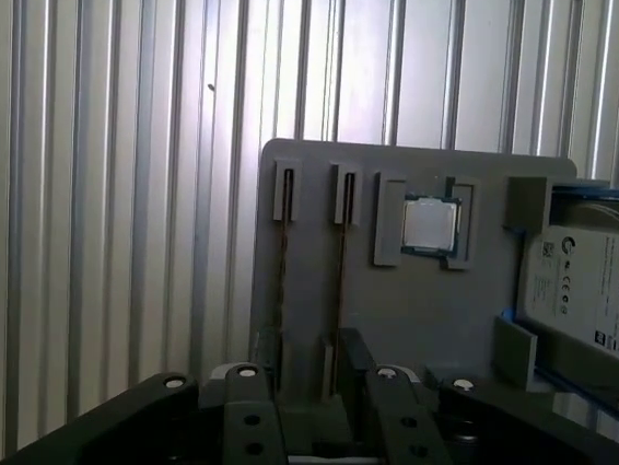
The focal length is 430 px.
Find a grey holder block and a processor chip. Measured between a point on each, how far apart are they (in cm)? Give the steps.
Grey holder block: pixel (419, 322), depth ≈ 28.2 cm
Processor chip: pixel (431, 228), depth ≈ 27.1 cm
Gap across the image ≈ 6.2 cm
Depth gap = 28.2 − 27.1 = 1.1 cm
Total distance = √(gap across the image² + depth gap²) = √(6.2² + 1.1²) = 6.3 cm
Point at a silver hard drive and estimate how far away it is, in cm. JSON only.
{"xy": [583, 278], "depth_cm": 22.5}
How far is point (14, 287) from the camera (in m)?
0.280
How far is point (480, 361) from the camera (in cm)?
28.5
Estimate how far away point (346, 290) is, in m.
0.279
